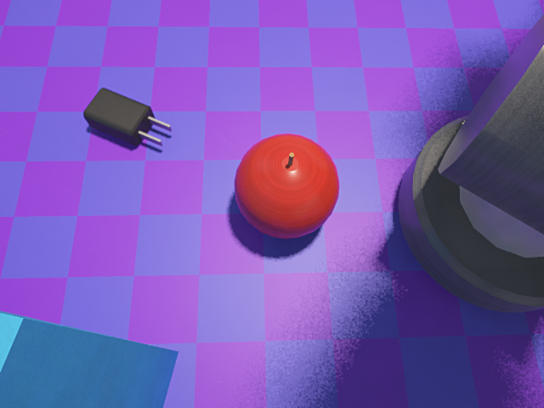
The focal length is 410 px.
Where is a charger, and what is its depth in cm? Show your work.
Pixel: (122, 117)
Opposite edges: (119, 139), (136, 101)
Apparent span = √((136 − 119)² + (139 − 101)²) = 42 px
True span ≈ 2.8 cm
Distance = focal length × true span ÷ apparent span = 410 × 2.8 ÷ 42 = 27.3 cm
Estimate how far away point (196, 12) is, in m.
0.33
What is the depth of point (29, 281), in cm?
24.9
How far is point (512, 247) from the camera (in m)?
0.22
